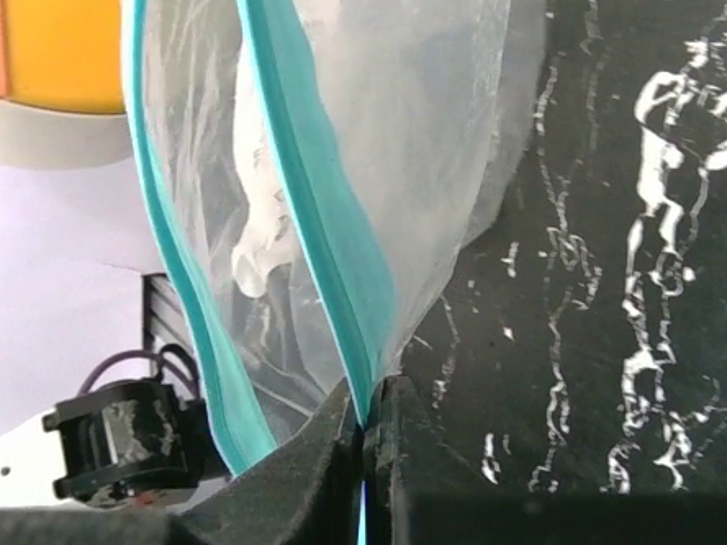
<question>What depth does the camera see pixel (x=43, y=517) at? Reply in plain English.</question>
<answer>I'd say 3.4 cm.</answer>
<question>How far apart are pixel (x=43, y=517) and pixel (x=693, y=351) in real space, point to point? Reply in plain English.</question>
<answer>It's about 25.4 cm.</answer>
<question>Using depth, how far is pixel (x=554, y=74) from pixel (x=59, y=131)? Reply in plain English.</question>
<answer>Around 31.7 cm.</answer>
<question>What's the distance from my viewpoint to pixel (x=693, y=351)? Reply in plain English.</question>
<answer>Depth: 24.9 cm.</answer>
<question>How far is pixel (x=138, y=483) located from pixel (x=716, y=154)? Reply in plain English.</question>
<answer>Somewhere around 39.2 cm.</answer>
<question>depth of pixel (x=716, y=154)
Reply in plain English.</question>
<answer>Approximately 23.9 cm.</answer>
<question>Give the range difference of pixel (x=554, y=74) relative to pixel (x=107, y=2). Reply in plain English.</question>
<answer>Estimated -15.0 cm.</answer>
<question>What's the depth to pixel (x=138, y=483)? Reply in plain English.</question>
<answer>46.4 cm from the camera.</answer>
